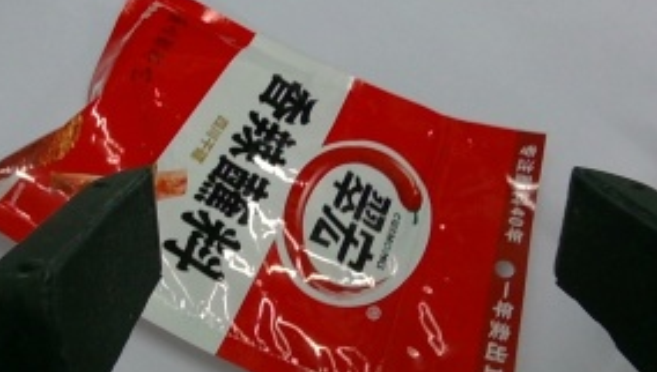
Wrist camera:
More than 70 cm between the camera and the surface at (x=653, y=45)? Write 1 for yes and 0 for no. 0
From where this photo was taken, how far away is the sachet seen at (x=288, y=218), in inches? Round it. 8 in
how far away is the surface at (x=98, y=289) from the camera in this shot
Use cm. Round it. 7 cm
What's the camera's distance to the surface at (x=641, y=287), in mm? 78 mm
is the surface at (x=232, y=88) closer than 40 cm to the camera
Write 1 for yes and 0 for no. 1
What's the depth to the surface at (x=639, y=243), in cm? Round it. 8 cm
